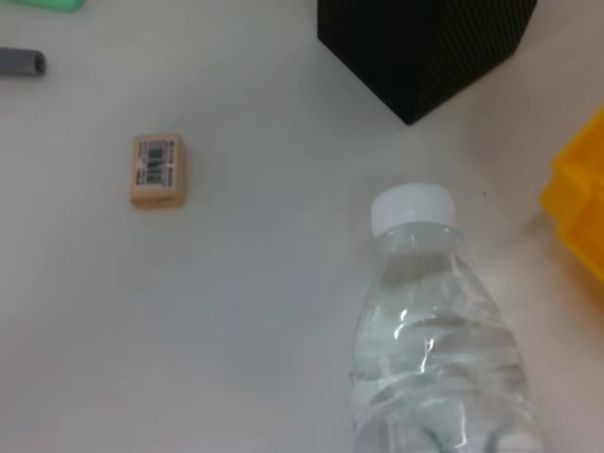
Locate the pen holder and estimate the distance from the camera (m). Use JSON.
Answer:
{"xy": [425, 42], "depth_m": 0.226}

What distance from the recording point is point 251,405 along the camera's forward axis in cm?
21.9

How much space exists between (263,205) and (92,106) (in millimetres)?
102

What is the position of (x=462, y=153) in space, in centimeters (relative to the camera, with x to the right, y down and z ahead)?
(7.1, -3.4, 26.4)

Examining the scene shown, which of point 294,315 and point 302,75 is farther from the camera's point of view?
point 302,75

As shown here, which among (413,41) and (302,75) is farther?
(302,75)

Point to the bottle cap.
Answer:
(413, 207)

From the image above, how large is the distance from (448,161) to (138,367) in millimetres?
160

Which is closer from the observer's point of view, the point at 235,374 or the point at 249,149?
the point at 235,374

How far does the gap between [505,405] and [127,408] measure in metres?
0.14

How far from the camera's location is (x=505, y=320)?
0.755 feet

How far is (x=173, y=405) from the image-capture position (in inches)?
8.66

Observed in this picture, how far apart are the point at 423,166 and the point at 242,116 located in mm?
89

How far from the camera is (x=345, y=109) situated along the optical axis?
27.6 centimetres

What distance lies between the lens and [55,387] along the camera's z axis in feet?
0.74

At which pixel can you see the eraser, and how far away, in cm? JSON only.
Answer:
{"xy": [156, 169], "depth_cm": 25.0}

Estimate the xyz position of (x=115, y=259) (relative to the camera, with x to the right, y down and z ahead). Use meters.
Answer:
(-0.083, 0.013, 0.246)

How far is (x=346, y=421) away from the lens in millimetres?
216

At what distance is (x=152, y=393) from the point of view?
0.22 meters

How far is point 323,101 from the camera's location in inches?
10.95
